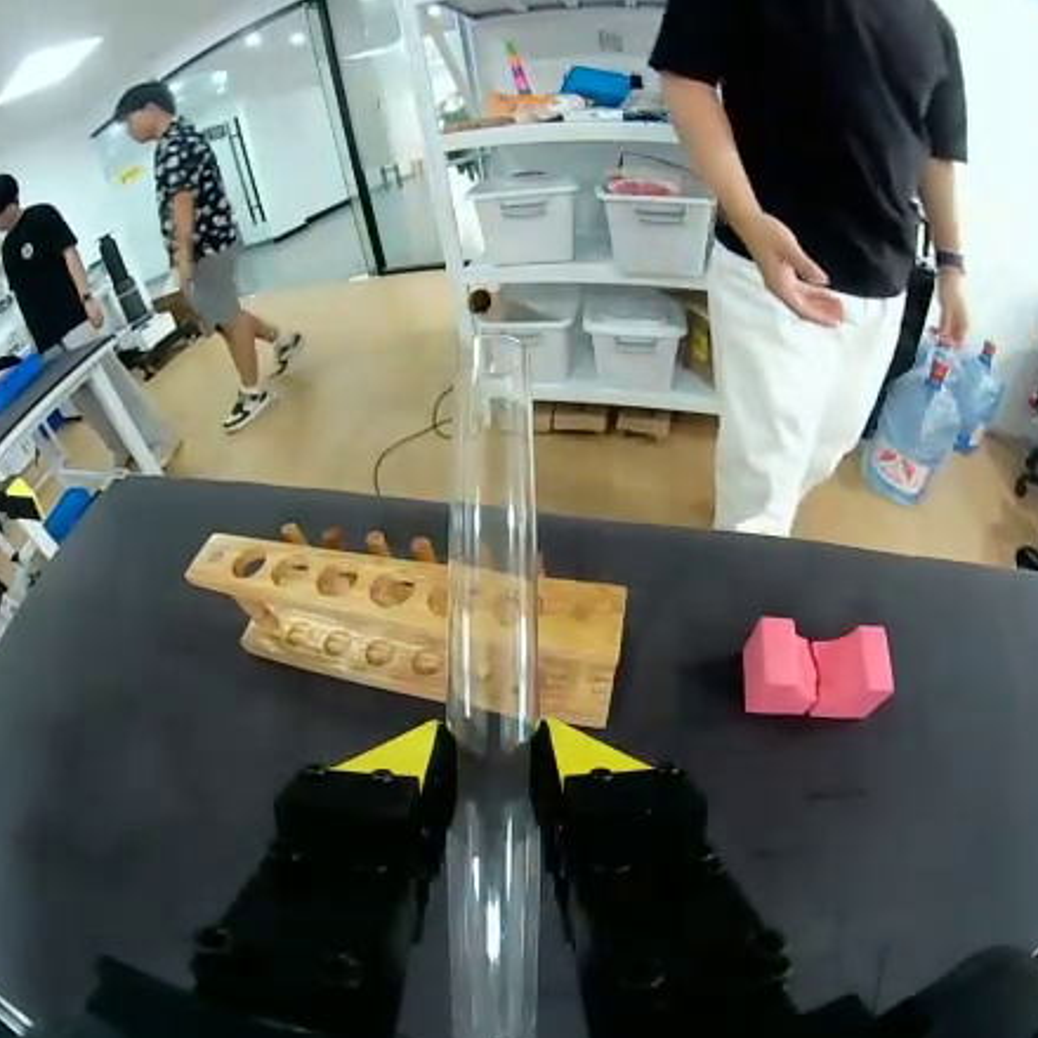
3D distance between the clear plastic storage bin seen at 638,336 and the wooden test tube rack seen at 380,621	53.0 in.
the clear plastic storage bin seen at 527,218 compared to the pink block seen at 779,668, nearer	The pink block.
